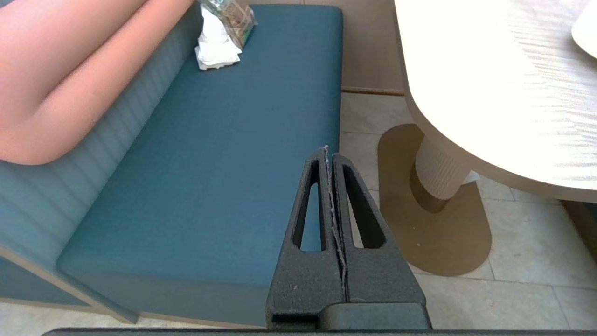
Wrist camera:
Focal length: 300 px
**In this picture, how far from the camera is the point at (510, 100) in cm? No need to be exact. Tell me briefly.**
Around 40cm.

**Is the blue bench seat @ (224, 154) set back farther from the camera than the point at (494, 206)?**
Nope

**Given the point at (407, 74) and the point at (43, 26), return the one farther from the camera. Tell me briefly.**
The point at (43, 26), by depth.

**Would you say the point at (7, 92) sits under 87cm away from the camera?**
Yep

